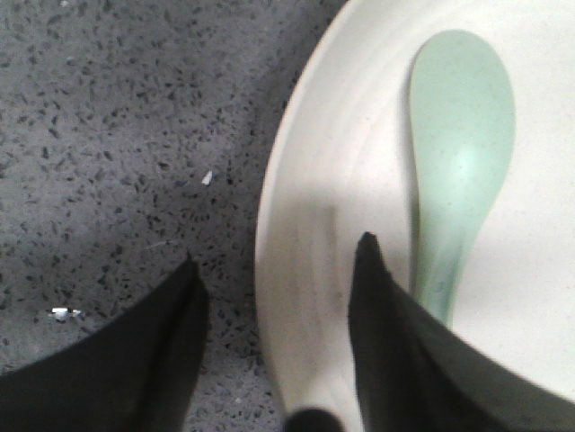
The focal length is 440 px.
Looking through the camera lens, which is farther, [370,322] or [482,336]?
[482,336]

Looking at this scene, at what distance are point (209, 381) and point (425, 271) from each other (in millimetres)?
79

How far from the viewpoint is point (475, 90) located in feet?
0.457

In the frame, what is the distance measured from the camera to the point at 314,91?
0.118 m

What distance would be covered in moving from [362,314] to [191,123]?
0.254 ft

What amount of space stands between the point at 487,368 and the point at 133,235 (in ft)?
0.341

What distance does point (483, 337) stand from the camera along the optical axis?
0.522ft

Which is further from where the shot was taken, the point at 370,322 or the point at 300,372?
the point at 300,372

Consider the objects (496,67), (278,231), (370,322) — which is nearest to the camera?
(370,322)

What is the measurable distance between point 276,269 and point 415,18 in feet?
0.288

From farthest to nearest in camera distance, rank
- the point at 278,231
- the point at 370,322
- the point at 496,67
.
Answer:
the point at 496,67 > the point at 278,231 > the point at 370,322

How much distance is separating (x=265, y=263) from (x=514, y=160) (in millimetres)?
97

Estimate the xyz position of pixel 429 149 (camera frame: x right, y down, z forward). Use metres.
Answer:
(0.045, -0.015, 0.139)

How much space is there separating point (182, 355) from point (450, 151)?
9.7 centimetres

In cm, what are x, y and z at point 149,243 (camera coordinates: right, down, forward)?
(-4.3, 1.5, 13.7)

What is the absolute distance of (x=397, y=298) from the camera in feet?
0.313

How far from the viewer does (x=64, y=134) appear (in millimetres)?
132

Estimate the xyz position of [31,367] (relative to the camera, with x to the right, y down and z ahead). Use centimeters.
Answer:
(-4.1, 2.7, 7.1)

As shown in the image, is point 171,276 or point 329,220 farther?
point 329,220

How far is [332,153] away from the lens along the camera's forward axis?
0.444ft

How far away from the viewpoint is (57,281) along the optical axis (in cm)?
13.3

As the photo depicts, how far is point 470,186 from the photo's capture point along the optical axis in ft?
0.455

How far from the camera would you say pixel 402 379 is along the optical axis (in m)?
0.083
